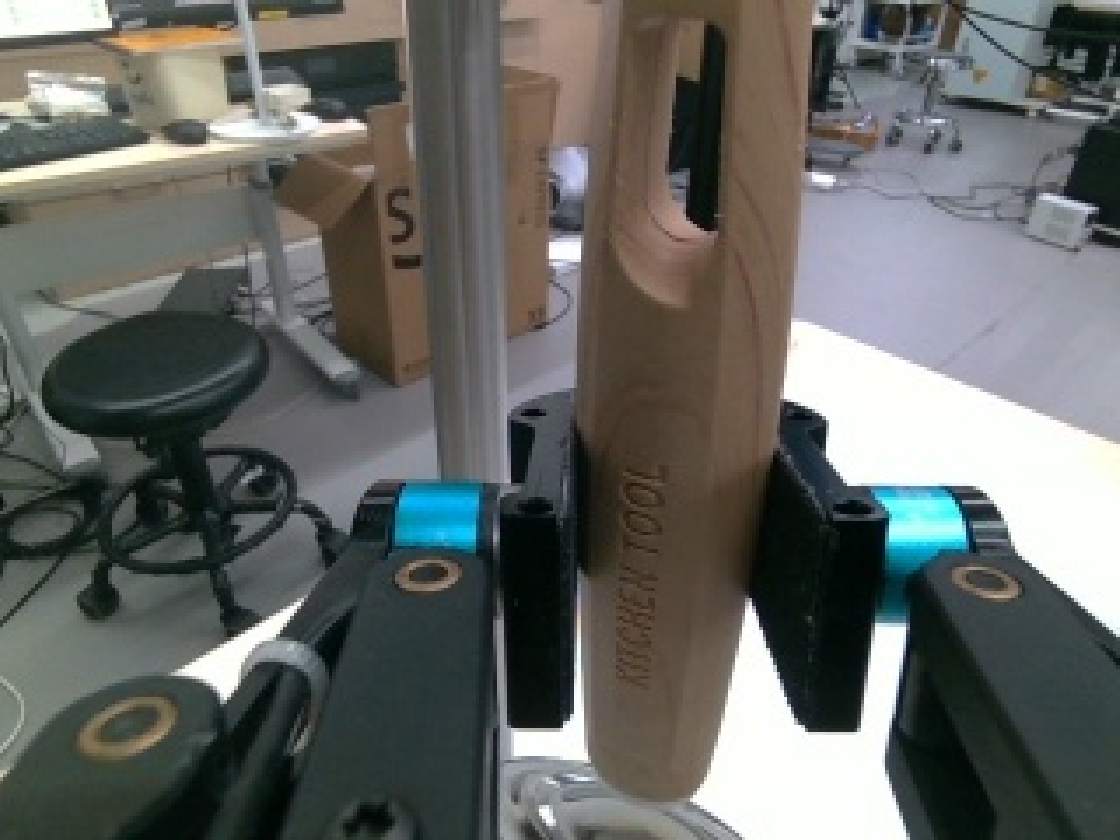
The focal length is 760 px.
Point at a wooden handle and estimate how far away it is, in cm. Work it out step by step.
Location: (687, 288)
Endpoints: (579, 390), (778, 403)
Span in the image = sqrt((778 - 579)^2 + (403 - 390)^2) = 199 px
Real span ≈ 2.3 cm
Depth = focal length * real span / span in the image = 760 * 2.3 / 199 = 8.8 cm
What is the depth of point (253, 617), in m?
1.279
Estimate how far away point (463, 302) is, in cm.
16.8
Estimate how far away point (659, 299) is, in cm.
8.2
